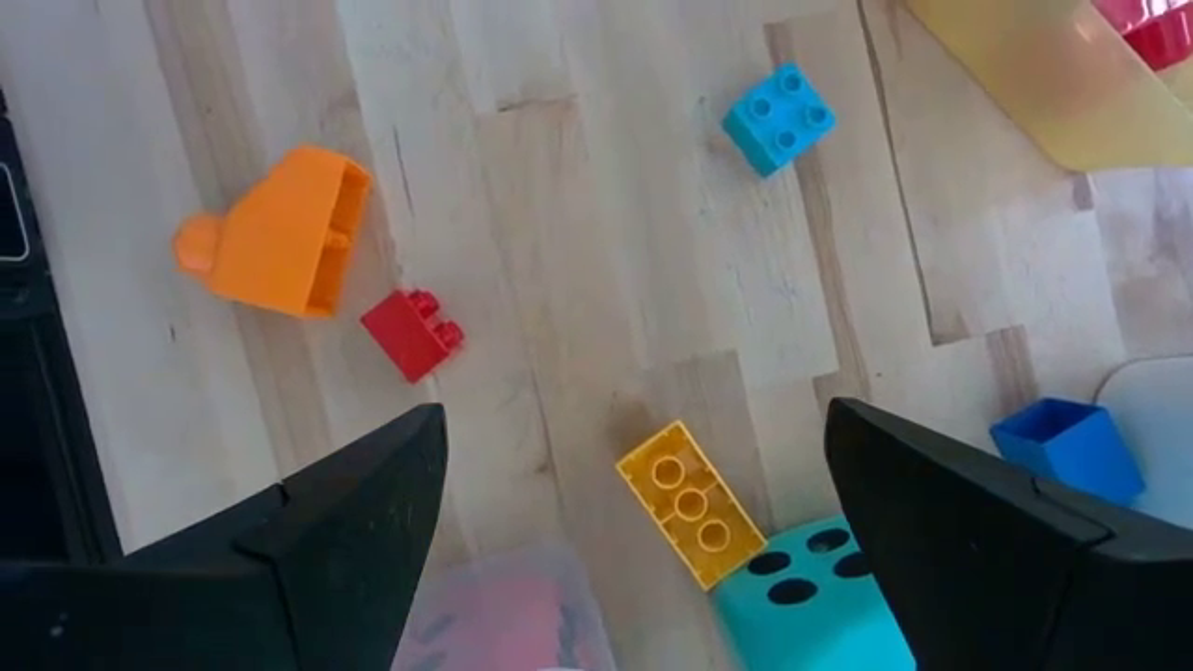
From the image, the width of the yellow block at (690, 502) is estimated at 3.3 cm.
A straight line from the cyan block at (780, 118) to the small red block at (412, 336) would be 17.0 cm long.
Taking depth into account, the teal die at (819, 597) and the orange block at (280, 235) are 23.4 cm apart.
